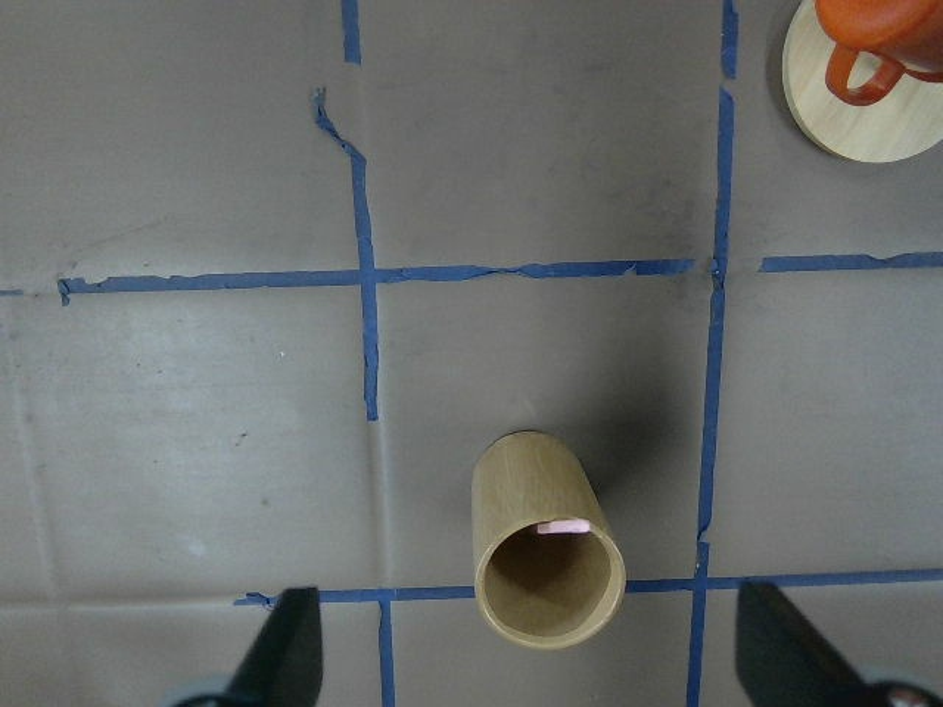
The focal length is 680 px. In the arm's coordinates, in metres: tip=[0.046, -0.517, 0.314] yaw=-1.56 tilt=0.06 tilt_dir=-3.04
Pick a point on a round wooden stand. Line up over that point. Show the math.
Round wooden stand: pixel (846, 134)
Where the gripper would land: (490, 367)
Error right in the picture ≈ 0.227 m
Error up in the picture ≈ 0.151 m
Picture right, in the arm's axes = (cos(yaw), sin(yaw)) = (cos(-1.56), sin(-1.56)) = (0.011, -1.000)
Picture up, in the arm's axes = (-sin(yaw), cos(yaw)) = (1.000, 0.011)
Move = error right × picture right + error up × picture up = 0.227 × (0.011, -1.000) + 0.151 × (1.000, 0.011) = (0.153, -0.225) m
New position = tip + move = (0.046, -0.517) + (0.153, -0.225) = (0.199, -0.742) m
Distance to move = √(0.153² + (-0.225)²) = 0.272 m
Lined up to begin with (within 0.02 m)? 0.272 ≥ 0.02, so no
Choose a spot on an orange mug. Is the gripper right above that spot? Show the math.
Orange mug: pixel (884, 37)
Where the gripper would land: (490, 367)
Error right in the picture ≈ 0.165 m
Error up in the picture ≈ 0.169 m
Picture right, in the arm's axes = (cos(yaw), sin(yaw)) = (cos(-1.56), sin(-1.56)) = (0.011, -1.000)
Picture up, in the arm's axes = (-sin(yaw), cos(yaw)) = (1.000, 0.011)
Move = error right × picture right + error up × picture up = 0.165 × (0.011, -1.000) + 0.169 × (1.000, 0.011) = (0.171, -0.163) m
New position = tip + move = (0.046, -0.517) + (0.171, -0.163) = (0.217, -0.680) m
Distance to move = √(0.171² + (-0.163)²) = 0.236 m
Lined up (within 0.02 m)? 0.236 ≥ 0.02, so no
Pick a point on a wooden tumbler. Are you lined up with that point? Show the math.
Wooden tumbler: pixel (547, 569)
Where the gripper would land: (490, 367)
Error right in the picture ≈ 0.034 m
Error up in the picture ≈ -0.124 m
Picture right, in the arm's axes = (cos(yaw), sin(yaw)) = (cos(-1.56), sin(-1.56)) = (0.011, -1.000)
Picture up, in the arm's axes = (-sin(yaw), cos(yaw)) = (1.000, 0.011)
Move = error right × picture right + error up × picture up = 0.034 × (0.011, -1.000) + (-0.124) × (1.000, 0.011) = (-0.124, -0.035) m
New position = tip + move = (0.046, -0.517) + (-0.124, -0.035) = (-0.078, -0.552) m
Distance to move = √((-0.124)² + (-0.035)²) = 0.129 m
Lined up (within 0.02 m)? 0.129 ≥ 0.02, so no
